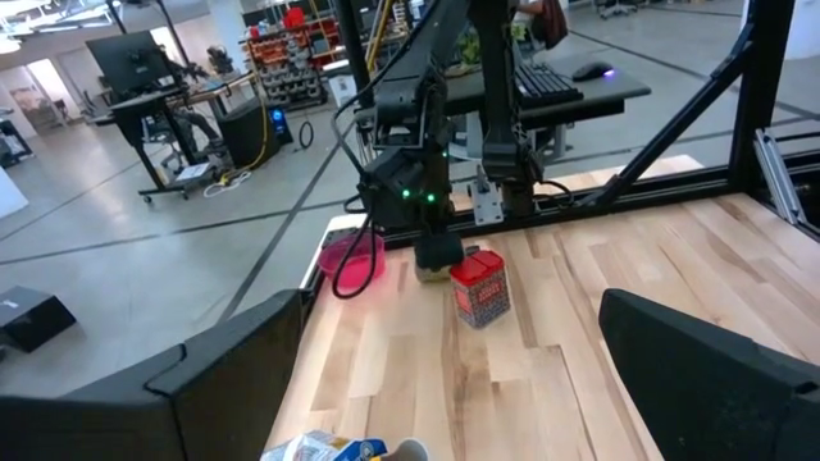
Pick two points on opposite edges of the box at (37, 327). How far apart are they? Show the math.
Physical span: about 33.1 cm
Edge pixels: (37, 291), (37, 347)
Span in pixels = 347 - 291 = 56 px
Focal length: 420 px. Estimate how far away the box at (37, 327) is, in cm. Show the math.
Depth = focal length * physical span / span in pixels = 420 * 33.1 / 56 = 248.2 cm
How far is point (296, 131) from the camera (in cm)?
491.3
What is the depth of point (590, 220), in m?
0.708
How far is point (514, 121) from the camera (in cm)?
66.3
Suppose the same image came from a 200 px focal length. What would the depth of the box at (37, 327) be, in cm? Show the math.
Depth = focal length * physical span / span in pixels = 200 * 33.1 / 56 = 118.2 cm
